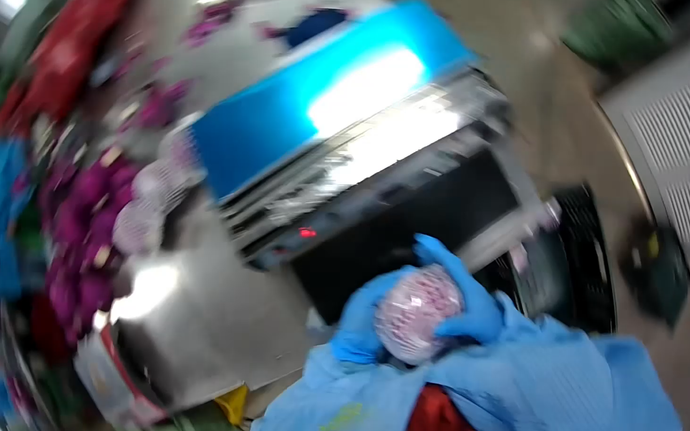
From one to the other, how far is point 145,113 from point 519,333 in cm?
96.9

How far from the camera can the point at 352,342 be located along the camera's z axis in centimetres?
34.5

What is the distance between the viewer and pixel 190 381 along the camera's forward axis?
606 mm

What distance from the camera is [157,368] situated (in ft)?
2.00

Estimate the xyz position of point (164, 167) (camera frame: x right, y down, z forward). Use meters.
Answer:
(-0.373, -0.102, 0.510)

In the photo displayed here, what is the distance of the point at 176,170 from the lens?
51.8 centimetres

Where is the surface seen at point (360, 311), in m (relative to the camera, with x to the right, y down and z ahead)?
(0.020, 0.126, 0.365)

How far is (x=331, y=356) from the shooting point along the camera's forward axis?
1.134ft

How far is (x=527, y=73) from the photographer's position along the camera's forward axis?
48.97 inches

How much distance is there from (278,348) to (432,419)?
17.24 inches

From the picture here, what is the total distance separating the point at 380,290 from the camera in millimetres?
376

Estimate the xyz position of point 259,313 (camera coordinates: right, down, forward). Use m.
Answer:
(-0.180, 0.201, 0.561)

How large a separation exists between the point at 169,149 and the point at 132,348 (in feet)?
1.92

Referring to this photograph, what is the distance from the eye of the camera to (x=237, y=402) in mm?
1107

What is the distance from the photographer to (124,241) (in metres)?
0.53
